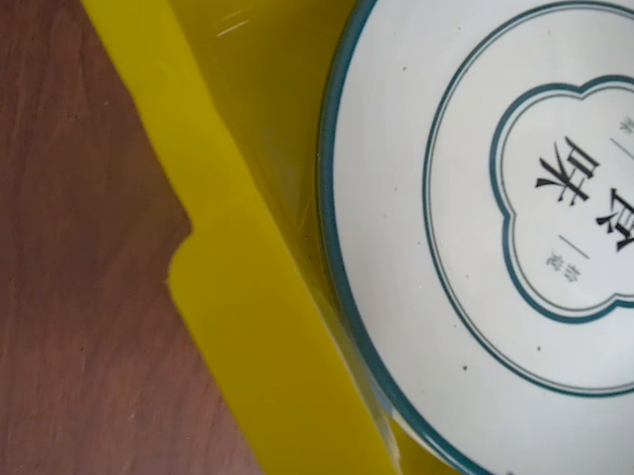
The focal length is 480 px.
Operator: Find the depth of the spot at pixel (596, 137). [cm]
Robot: 16.0 centimetres
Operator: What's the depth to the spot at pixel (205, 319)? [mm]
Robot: 85 millimetres
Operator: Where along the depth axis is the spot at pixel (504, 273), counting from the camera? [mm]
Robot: 159 millimetres
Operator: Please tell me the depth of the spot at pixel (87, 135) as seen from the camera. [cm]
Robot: 18.0 centimetres
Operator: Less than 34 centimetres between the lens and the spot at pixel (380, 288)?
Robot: yes
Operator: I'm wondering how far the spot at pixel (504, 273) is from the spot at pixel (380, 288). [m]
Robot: 0.045 metres
